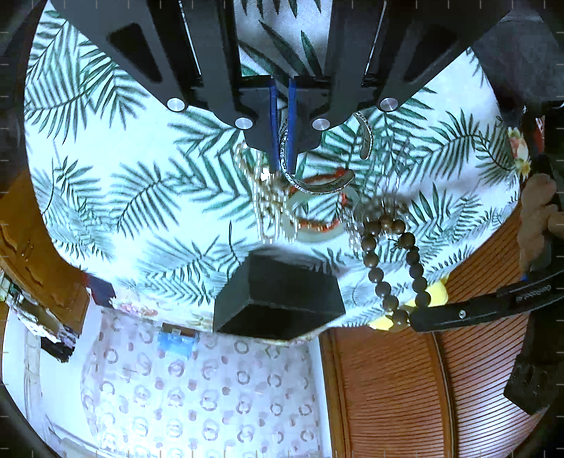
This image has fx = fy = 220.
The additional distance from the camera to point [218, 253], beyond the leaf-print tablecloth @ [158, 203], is 54 millimetres.
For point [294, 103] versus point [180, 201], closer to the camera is point [294, 103].
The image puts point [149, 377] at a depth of 1260 millimetres.
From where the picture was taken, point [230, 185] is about 169 millimetres away.
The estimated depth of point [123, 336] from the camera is 1361 millimetres.
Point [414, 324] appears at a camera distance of 122 millimetres.
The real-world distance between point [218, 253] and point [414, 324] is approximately 199 millimetres.
